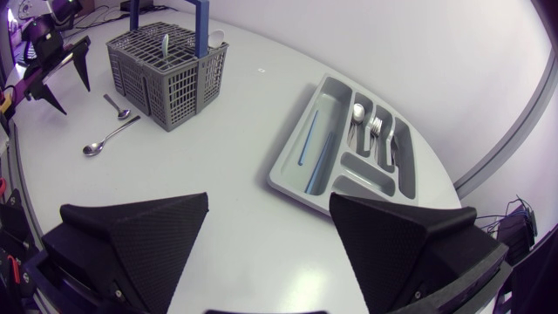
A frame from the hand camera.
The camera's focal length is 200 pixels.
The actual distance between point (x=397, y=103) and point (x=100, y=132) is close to eighty-eight centimetres.
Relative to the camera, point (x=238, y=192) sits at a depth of twenty-eight centimetres.
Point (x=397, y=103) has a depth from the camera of sixty-three centimetres.
